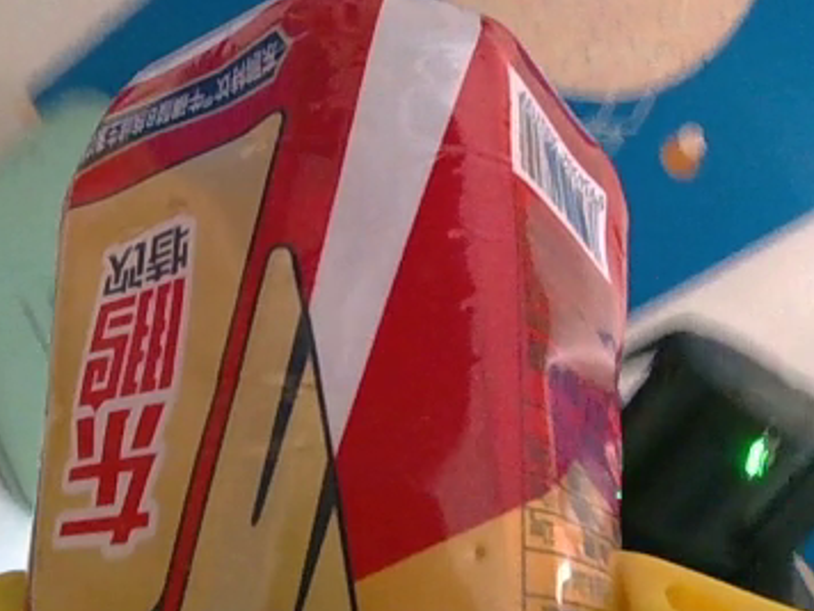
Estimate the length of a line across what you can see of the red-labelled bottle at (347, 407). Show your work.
True span ≈ 5.2 cm
Edges: (49, 407), (616, 407)
Apparent span = 616 − 49 = 567 px
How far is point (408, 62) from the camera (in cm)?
7.9
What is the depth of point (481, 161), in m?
0.076
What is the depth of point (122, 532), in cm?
7.1
